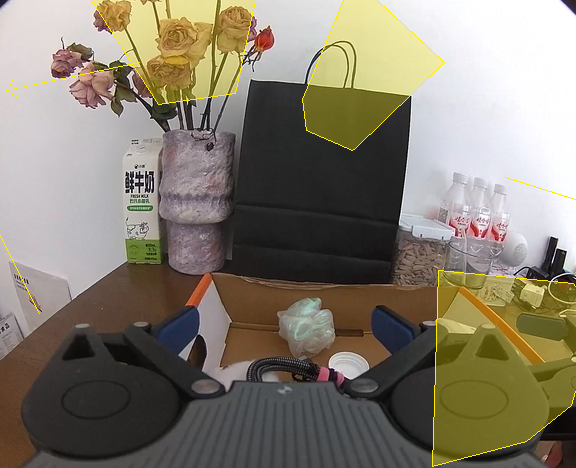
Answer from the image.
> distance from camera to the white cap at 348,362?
Estimated at 24 centimetres.
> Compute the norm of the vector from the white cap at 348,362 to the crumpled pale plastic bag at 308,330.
It comes to 5 centimetres.
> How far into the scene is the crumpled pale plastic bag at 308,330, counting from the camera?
Roughly 26 centimetres from the viewpoint.
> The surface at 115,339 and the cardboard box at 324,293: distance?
Roughly 25 centimetres in a straight line.
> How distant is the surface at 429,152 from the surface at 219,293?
About 47 centimetres.
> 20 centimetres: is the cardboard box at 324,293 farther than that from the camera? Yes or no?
Yes
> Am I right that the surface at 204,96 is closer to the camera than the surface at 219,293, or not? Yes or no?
No
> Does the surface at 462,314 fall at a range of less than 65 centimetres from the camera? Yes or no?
Yes
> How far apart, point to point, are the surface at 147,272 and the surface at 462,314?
Approximately 51 centimetres.
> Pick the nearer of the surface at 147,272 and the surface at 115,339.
The surface at 115,339 is closer to the camera.
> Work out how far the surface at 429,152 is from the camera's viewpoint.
I'd estimate 47 centimetres.
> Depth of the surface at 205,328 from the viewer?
Close to 24 centimetres.
